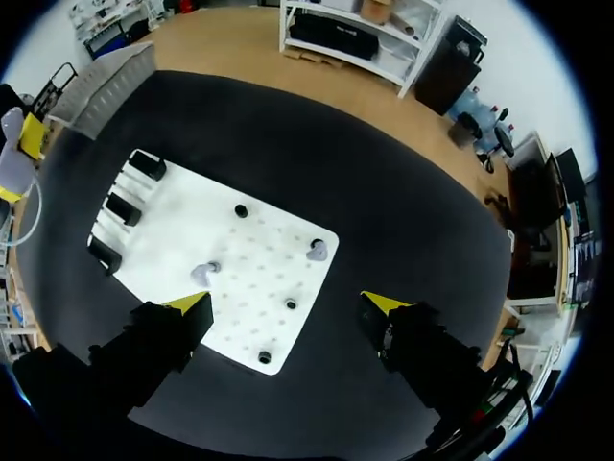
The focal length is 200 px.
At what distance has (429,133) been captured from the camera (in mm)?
1237

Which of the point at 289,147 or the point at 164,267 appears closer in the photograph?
the point at 164,267

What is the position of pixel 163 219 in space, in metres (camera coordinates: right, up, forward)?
(-0.144, 0.006, 0.192)

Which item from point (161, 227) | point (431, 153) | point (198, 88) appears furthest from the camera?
point (431, 153)

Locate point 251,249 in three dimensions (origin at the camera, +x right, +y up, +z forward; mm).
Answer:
(-41, -24, 193)

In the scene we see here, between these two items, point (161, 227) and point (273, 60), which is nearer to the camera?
point (161, 227)

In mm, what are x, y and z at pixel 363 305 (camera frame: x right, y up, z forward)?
(37, -43, 98)

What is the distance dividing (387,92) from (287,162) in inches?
66.84

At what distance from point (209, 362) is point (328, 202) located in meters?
0.218

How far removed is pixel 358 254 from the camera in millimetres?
205

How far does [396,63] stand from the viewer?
1.075 meters

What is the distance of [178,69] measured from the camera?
127.0cm

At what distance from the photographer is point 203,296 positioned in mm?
94

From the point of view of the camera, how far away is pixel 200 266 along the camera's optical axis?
15.7cm

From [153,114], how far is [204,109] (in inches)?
4.03

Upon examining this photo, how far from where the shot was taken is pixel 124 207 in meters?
0.166

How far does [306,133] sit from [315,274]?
0.169 meters

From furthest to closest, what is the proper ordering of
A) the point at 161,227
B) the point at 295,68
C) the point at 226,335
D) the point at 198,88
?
the point at 295,68 > the point at 198,88 > the point at 161,227 > the point at 226,335

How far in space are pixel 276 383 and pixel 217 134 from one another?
0.301 meters

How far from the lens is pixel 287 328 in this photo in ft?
0.578

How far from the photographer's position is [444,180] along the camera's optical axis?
241 mm

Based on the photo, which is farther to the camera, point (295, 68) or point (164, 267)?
point (295, 68)

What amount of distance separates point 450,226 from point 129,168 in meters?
0.451
